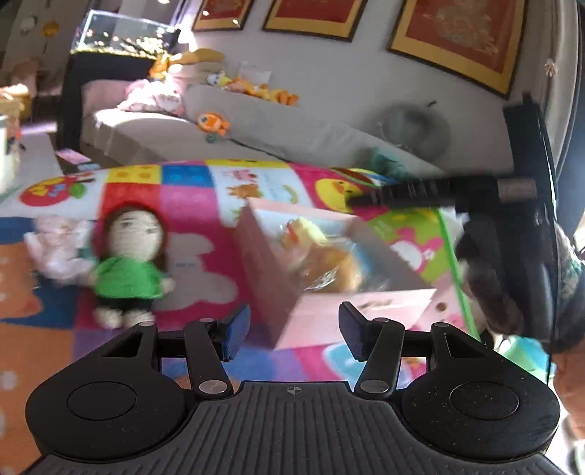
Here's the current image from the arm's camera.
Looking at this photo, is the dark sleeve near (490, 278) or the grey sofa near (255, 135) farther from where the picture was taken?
grey sofa
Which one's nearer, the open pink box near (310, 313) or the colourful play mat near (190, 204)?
open pink box
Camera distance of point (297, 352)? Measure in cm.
24.4
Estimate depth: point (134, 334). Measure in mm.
79
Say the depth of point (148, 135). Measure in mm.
1092
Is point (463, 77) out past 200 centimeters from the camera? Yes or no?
No.
